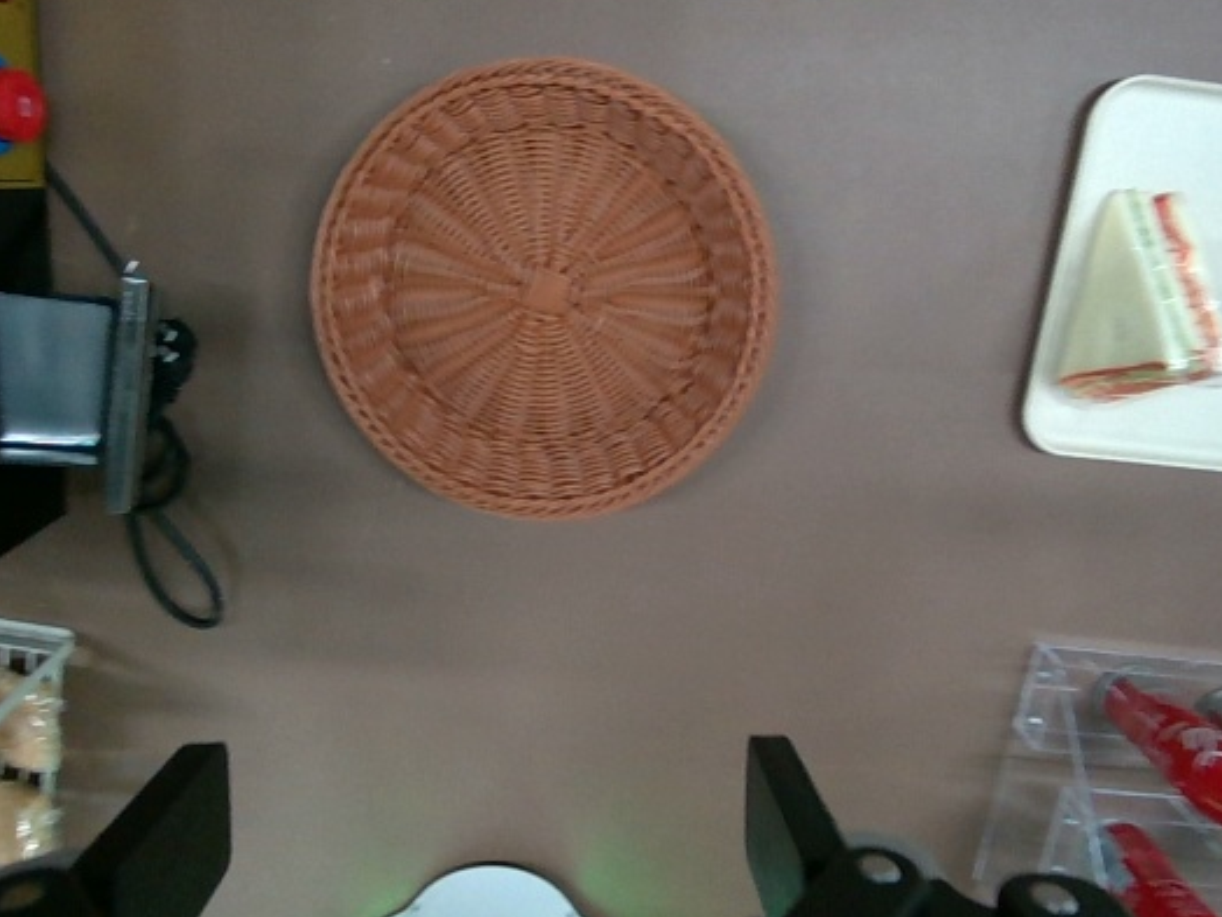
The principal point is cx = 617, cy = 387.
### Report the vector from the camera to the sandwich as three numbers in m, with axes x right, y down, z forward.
[0.330, -0.036, 0.558]

